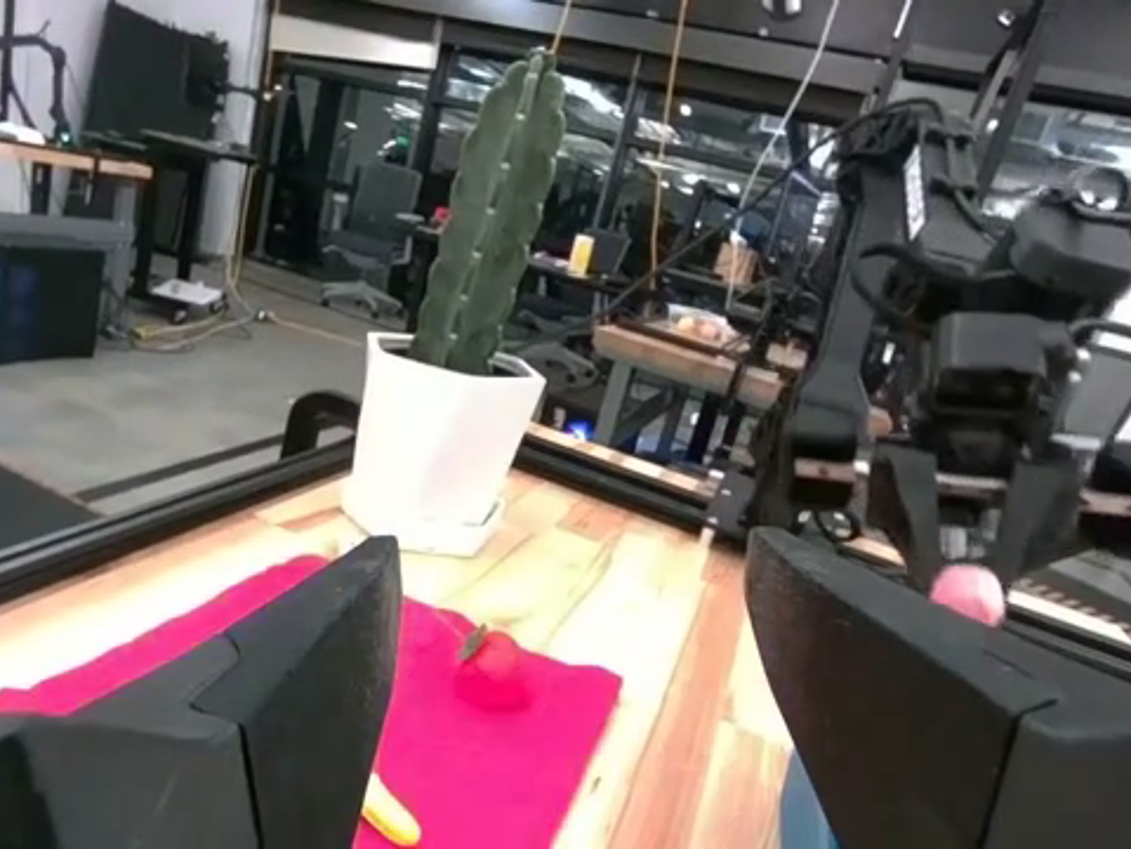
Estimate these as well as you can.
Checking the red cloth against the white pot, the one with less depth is the red cloth.
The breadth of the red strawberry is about 37 mm.
